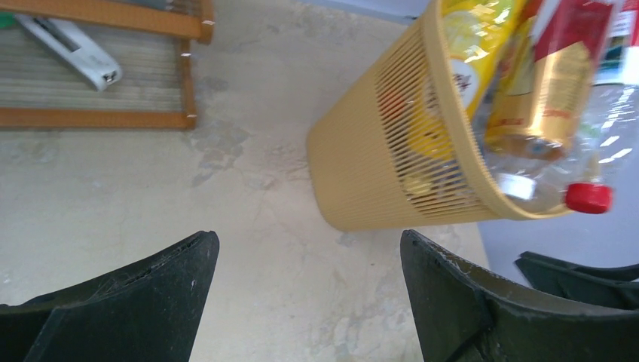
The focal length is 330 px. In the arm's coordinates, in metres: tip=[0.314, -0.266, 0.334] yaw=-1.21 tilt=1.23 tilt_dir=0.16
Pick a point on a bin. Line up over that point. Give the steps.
Bin: at (384, 185)
Spot straight below the gripper: (191, 275)
Gap right in the picture ≈ 0.168 m
Gap up in the picture ≈ 0.097 m
Picture right, in the arm's axes = (cos(yaw), sin(yaw)) = (cos(-1.21), sin(-1.21)) = (0.353, -0.936)
Picture up, in the arm's axes = (-sin(yaw), cos(yaw)) = (0.936, 0.353)
Move = gap right · picture right + gap up · picture up = 0.168 · (0.353, -0.936) + 0.097 · (0.936, 0.353) = (0.150, -0.123) m
Goal = tip + move = (0.314, -0.266) + (0.150, -0.123) = (0.464, -0.389) m
Distance to move = √(0.150² + (-0.123)²) = 0.194 m
Lined up to begin with (within 0.02 m)? 0.194 ≥ 0.02, so no
